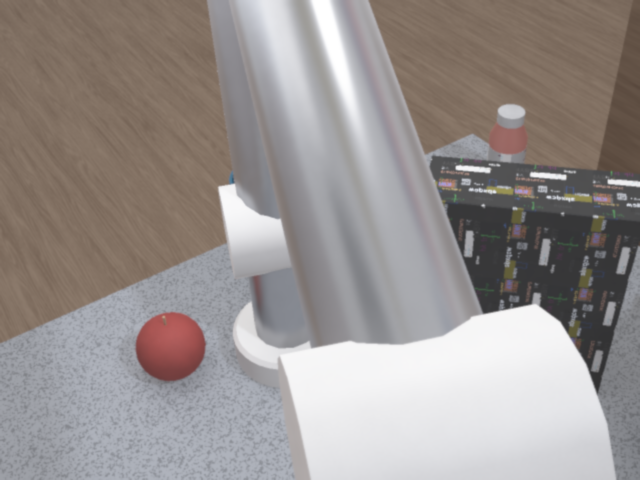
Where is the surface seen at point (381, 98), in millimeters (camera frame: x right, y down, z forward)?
(24, -55, 323)

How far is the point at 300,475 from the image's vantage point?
0.274 m

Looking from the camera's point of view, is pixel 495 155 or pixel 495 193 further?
pixel 495 155

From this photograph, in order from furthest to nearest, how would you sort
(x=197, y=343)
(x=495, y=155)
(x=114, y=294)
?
(x=495, y=155) → (x=114, y=294) → (x=197, y=343)

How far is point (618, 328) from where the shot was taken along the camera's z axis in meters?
0.832

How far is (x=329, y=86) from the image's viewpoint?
12.60 inches

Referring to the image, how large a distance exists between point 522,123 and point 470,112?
1898 millimetres

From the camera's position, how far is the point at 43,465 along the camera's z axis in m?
0.742

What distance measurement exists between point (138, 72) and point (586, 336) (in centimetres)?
263.6

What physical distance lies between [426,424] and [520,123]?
0.746 m

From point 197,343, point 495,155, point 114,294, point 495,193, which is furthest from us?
point 495,155

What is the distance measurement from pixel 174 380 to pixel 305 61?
521 millimetres

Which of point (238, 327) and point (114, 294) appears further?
point (114, 294)

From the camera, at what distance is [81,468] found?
738mm

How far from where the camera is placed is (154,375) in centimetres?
78.3

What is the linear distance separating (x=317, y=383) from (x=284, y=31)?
6.23 inches

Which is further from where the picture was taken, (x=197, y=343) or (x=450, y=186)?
(x=197, y=343)

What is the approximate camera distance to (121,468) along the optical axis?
0.736 meters

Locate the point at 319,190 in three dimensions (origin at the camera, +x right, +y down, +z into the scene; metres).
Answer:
(0.000, -0.018, 0.300)

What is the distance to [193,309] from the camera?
2.886ft

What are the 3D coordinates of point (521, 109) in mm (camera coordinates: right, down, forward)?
(227, -147, 942)

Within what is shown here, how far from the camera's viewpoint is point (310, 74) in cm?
32.5

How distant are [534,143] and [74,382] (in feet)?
6.872
